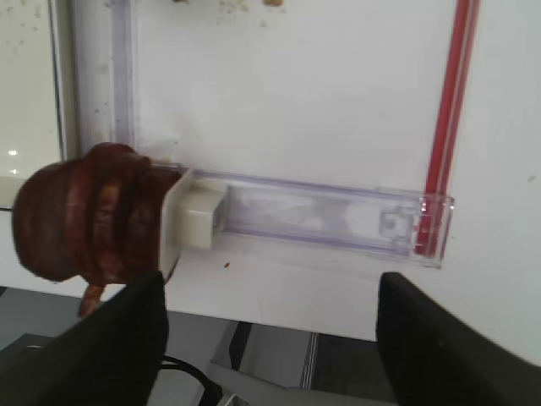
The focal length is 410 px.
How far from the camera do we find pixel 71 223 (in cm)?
16.2

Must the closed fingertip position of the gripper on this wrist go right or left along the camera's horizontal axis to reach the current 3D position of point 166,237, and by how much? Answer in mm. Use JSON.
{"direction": "left", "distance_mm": 44}

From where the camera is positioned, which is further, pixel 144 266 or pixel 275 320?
pixel 275 320

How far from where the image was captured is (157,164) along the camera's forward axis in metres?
0.22

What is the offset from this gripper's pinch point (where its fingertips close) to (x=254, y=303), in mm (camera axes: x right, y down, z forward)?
(-10, 33, 121)

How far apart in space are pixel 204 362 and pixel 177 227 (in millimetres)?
330

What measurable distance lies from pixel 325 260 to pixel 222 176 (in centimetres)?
7.3

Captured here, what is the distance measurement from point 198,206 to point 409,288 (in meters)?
0.11

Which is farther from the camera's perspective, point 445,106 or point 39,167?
point 39,167

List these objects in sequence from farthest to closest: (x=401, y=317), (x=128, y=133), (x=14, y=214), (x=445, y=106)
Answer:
(x=128, y=133) → (x=445, y=106) → (x=14, y=214) → (x=401, y=317)

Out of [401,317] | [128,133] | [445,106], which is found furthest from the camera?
[128,133]

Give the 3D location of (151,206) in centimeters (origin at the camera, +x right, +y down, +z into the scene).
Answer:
(-4.9, 0.7, 16.6)

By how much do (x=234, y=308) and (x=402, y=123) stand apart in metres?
0.14

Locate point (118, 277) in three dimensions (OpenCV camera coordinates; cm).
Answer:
(-6.5, 3.7, 17.5)

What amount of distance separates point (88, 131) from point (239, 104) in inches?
3.31

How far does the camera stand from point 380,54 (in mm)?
198

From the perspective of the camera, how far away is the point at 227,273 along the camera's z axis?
237mm

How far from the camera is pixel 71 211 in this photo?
0.16 metres

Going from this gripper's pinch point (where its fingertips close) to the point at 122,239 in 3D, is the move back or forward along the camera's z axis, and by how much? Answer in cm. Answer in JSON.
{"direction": "forward", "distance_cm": 4.7}

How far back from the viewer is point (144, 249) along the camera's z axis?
0.550 ft

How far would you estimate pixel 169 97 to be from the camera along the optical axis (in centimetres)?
21.4

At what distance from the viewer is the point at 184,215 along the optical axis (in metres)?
0.18

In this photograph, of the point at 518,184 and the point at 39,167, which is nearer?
the point at 518,184

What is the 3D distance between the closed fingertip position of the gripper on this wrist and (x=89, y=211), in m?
0.09

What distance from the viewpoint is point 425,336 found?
88mm

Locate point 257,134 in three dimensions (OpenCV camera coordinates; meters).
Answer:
(-0.008, -0.029, 0.214)
